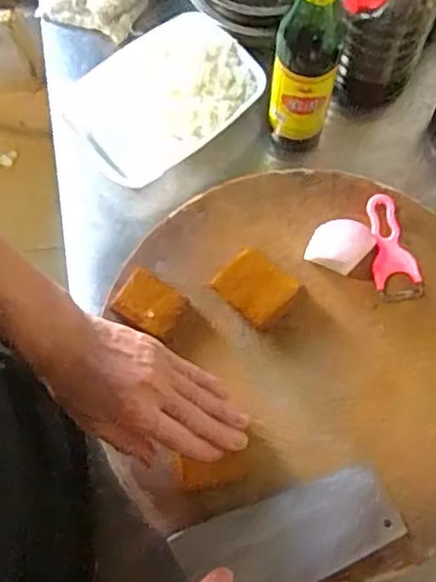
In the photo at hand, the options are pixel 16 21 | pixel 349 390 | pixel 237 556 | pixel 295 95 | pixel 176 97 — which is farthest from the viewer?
pixel 16 21

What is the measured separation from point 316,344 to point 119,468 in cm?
21.1

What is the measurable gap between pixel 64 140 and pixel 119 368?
0.389 meters

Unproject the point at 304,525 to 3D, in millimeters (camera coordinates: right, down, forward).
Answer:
(74, 200, 533)

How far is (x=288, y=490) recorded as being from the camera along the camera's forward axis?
21.54 inches

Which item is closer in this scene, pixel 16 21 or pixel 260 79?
pixel 260 79

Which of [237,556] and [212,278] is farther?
[212,278]

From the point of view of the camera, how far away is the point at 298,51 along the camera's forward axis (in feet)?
2.163

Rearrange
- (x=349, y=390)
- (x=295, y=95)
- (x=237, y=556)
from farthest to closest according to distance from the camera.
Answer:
(x=295, y=95), (x=349, y=390), (x=237, y=556)

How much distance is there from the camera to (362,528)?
0.531 m

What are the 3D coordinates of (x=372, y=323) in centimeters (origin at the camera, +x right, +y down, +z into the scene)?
(14.7, 3.2, 60.4)

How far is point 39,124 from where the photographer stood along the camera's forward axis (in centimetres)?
172.6

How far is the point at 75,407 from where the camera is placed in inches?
20.25

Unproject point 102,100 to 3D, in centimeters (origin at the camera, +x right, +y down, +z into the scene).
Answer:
(-13.2, -21.8, 78.5)

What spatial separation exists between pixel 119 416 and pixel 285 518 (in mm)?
168

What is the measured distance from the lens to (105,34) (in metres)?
0.810

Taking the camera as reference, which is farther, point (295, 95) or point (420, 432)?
point (295, 95)

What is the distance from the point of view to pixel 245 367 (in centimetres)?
59.2

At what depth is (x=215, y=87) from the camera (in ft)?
2.458

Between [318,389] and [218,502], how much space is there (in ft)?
0.447

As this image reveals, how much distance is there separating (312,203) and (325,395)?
0.190m

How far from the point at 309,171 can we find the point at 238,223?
0.092 m

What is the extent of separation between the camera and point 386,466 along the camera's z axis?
55.5cm
